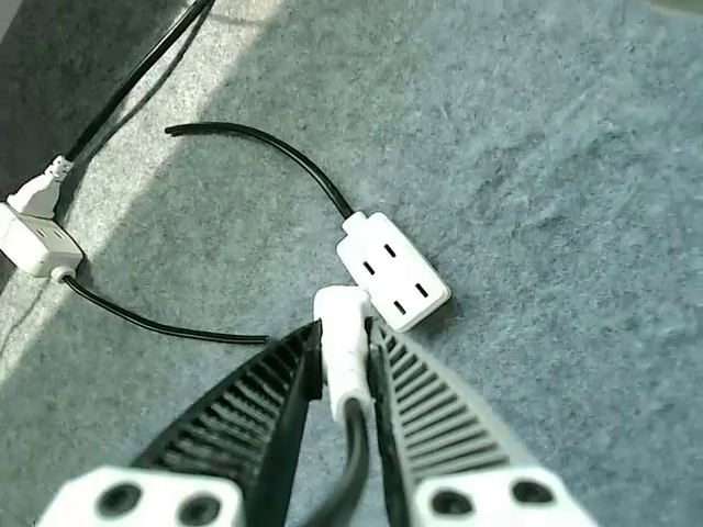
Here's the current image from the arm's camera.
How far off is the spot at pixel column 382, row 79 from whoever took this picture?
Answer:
About 23.2 cm
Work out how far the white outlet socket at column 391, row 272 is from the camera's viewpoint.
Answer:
About 21.1 cm
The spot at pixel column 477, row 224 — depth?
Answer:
About 21.9 cm
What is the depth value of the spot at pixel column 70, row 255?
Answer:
About 28.2 cm
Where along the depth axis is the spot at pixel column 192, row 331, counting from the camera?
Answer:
About 26.7 cm
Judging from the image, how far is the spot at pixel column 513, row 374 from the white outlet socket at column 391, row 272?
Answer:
About 7.0 cm
